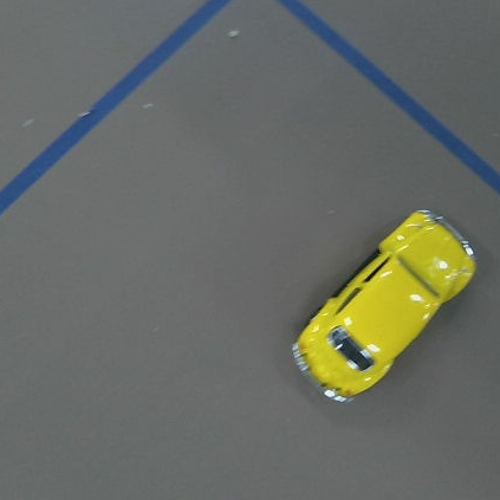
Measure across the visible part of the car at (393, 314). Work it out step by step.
Actual span ≈ 4.5 cm
Edges: (352, 277), (416, 336)
Span in the image = √((416 − 352)² + (336 − 277)²) = 87 px
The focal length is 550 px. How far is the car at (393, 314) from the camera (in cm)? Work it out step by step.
Distance from the camera = focal length × actual span / span in the image = 550 × 4.5 / 87 = 28.4 cm
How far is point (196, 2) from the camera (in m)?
0.335
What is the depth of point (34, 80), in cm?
31.8
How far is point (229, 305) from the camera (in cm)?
30.5
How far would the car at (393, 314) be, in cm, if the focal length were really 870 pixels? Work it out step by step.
Distance from the camera = focal length × actual span / span in the image = 870 × 4.5 / 87 = 45.0 cm
